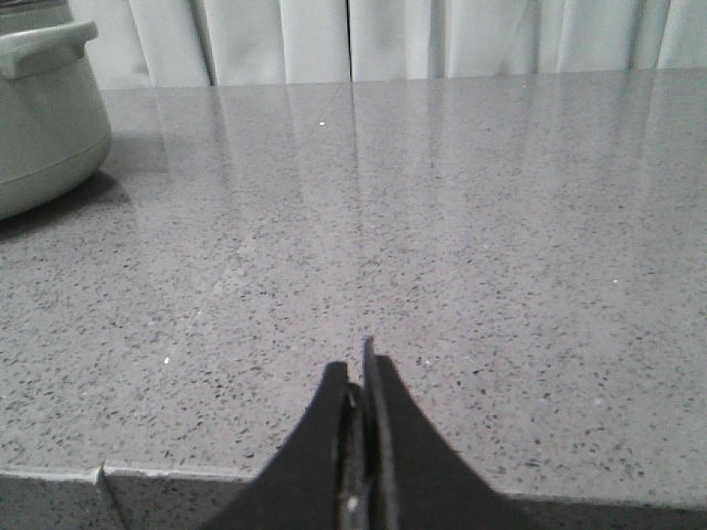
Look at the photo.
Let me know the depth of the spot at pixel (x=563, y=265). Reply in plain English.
The spot at pixel (x=563, y=265) sits about 29.4 centimetres away.
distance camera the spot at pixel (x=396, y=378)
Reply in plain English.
The depth is 10.3 centimetres.
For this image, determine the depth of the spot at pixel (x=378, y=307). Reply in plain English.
27.0 centimetres or so.
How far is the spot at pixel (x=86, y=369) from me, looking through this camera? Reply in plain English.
Its depth is about 24.3 centimetres.
